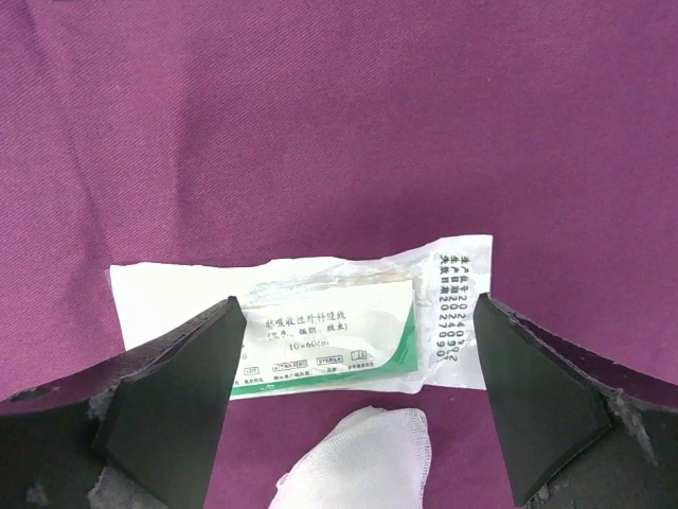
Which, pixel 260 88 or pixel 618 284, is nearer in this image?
pixel 260 88

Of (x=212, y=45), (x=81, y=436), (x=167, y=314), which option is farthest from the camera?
(x=167, y=314)

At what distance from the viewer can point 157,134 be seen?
0.138m

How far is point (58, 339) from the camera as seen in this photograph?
156 millimetres

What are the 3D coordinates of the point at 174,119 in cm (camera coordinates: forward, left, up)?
(13.7, 4.8, 4.0)

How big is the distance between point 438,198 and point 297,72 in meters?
0.059

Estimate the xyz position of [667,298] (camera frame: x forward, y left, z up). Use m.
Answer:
(0.168, -0.126, -0.017)

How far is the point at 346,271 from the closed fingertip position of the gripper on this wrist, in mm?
13

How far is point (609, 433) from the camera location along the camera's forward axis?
68mm

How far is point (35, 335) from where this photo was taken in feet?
0.509

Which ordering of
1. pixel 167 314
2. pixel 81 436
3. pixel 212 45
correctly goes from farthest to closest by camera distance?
pixel 167 314
pixel 212 45
pixel 81 436

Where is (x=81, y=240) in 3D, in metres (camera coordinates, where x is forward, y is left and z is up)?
(0.147, 0.080, 0.004)

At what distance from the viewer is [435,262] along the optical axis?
0.155m

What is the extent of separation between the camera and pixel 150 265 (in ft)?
0.492

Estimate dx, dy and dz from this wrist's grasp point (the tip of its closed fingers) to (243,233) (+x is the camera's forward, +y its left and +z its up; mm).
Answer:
(0, 37, 24)

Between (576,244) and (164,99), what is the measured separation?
0.470 feet

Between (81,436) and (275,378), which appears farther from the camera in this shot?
(275,378)

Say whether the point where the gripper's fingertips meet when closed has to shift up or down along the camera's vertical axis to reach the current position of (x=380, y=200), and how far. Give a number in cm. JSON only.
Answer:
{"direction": "up", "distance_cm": 3.5}

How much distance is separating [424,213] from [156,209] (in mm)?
85

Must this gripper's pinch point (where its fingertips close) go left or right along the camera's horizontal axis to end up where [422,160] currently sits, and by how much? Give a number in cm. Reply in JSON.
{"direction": "right", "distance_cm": 2.1}

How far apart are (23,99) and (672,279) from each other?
0.224 metres

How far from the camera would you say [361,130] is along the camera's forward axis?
142 mm

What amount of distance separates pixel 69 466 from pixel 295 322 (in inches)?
3.79

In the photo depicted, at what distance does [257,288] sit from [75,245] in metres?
0.058

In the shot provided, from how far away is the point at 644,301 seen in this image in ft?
0.551

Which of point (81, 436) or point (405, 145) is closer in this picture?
point (81, 436)

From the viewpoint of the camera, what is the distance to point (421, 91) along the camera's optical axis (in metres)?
0.139
